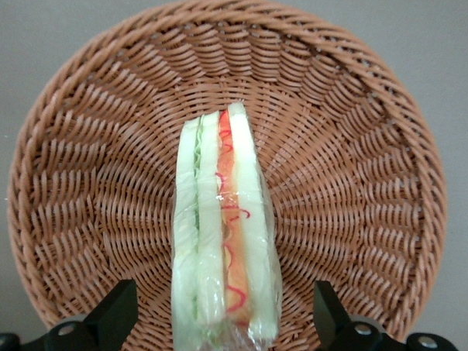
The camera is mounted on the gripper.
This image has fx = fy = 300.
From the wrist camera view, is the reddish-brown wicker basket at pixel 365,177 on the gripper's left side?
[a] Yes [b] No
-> [b] No
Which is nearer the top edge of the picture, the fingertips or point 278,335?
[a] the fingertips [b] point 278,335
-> [a] the fingertips
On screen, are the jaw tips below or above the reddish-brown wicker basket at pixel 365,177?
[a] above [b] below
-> [b] below
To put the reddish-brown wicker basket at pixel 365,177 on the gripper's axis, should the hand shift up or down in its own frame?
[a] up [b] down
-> [a] up
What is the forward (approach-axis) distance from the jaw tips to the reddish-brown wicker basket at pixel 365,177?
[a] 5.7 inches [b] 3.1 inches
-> [b] 3.1 inches
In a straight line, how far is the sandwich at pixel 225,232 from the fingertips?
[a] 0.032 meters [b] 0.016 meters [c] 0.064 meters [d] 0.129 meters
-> [a] 0.032 meters
